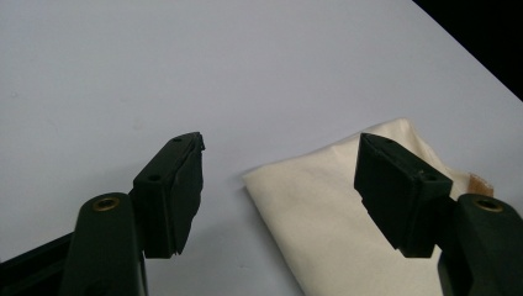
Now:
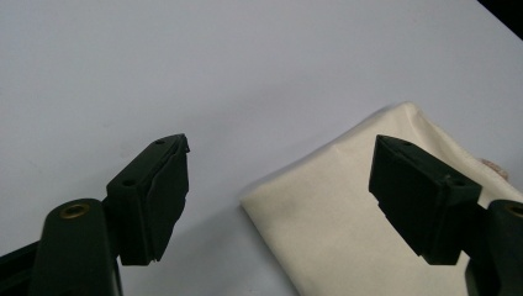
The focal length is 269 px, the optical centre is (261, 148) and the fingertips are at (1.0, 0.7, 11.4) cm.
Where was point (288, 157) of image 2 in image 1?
[291, 150]
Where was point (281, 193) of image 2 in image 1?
[283, 181]
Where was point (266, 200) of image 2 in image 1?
[268, 184]
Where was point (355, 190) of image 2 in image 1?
[349, 185]
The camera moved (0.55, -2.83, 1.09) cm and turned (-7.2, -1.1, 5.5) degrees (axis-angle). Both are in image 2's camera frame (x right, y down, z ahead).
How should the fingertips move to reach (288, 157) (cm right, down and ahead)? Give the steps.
Same point in image 1: (291, 150)
Lens distortion: small
Without the rotation = (291, 150) rotated by (7.2, 1.1, -5.5) degrees = (295, 113)
Parallax in y = 113 − 157 = -44 px
Pixels from centre = 113 − 148 = -35 px
Depth = (focal length × move down − pixels from centre × move ahead) ÷ parallax = (269 × (-2.83) − (-35) × 1.09) ÷ (-44) = (-761.27 − (-38.15)) ÷ (-44) = -723.12 ÷ (-44) = 16.4 cm
Right of the camera = (x − centre x) × depth ÷ focal length = (288 − 261) × 16.4 ÷ 269 = 1.6 cm
Down from the camera = (y − centre y) × depth ÷ focal length = (157 − 148) × 16.4 ÷ 269 = 0.5 cm
Offset = (right, down, depth) − fingertips = (1.6, 0.5, 16.4) − (1.0, 0.7, 11.4) = (0.6, -0.2, 5.0) cm
If I closed now, would that point be between the fingertips? no
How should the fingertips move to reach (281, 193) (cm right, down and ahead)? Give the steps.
Same point in image 1: (283, 181)
Lens distortion: small
Without the rotation = (283, 181) rotated by (7.2, 1.1, -5.5) degrees = (289, 145)
Parallax in y = 145 − 193 = -48 px
Pixels from centre = 145 − 148 = -3 px
Depth = (focal length × move down − pixels from centre × move ahead) ÷ parallax = (269 × (-2.83) − (-3) × 1.09) ÷ (-48) = (-761.27 − (-3.27)) ÷ (-48) = -758 ÷ (-48) = 15.8 cm
Right of the camera = (x − centre x) × depth ÷ focal length = (281 − 261) × 15.8 ÷ 269 = 1.2 cm
Down from the camera = (y − centre y) × depth ÷ focal length = (193 − 148) × 15.8 ÷ 269 = 2.6 cm
Offset = (right, down, depth) − fingertips = (1.2, 2.6, 15.8) − (1.0, 0.7, 11.4) = (0.2, 1.9, 4.4) cm
If I closed now, would that point be between the fingertips? no
